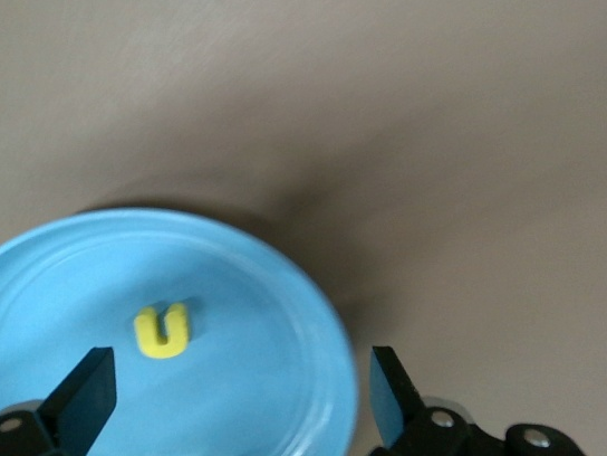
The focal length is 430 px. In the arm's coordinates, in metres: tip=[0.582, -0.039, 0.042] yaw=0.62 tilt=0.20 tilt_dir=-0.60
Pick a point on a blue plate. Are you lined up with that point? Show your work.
Blue plate: pixel (279, 290)
Going straight down, the gripper lands at: (243, 302)
Error right in the picture: about 0.017 m
Error up in the picture: about 0.008 m
Picture right, in the arm's axes = (cos(yaw), sin(yaw)) = (cos(0.62), sin(0.62)) = (0.814, 0.581)
Picture up, in the arm's axes = (-sin(yaw), cos(yaw)) = (-0.581, 0.814)
Move = error right * picture right + error up * picture up = 0.017 * (0.814, 0.581) + 0.008 * (-0.581, 0.814) = (0.009, 0.016) m
New position = tip + move = (0.582, -0.039) + (0.009, 0.016) = (0.591, -0.023) m
Distance to move = sqrt(0.009^2 + 0.016^2) = 0.018 m
Lined up (within 0.02 m)? 0.018 < 0.02, so yes
